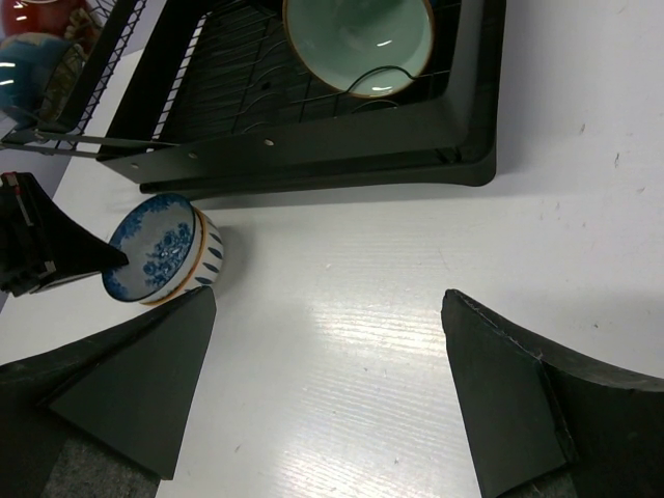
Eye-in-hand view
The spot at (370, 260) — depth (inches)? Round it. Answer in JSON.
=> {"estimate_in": 14}
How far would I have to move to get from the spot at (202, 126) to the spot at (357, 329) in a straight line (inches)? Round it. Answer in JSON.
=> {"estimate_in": 13}
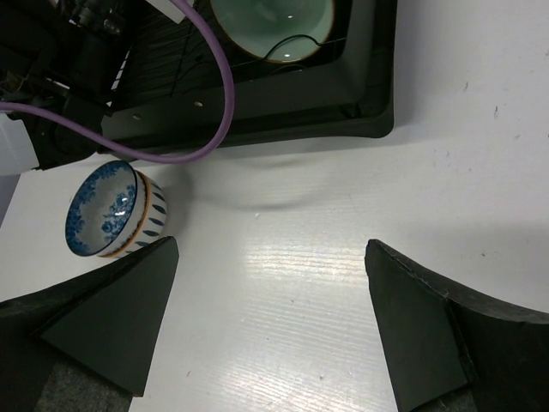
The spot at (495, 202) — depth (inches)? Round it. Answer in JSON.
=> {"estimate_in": 10}
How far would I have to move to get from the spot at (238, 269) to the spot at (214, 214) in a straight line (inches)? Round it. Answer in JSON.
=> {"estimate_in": 3}
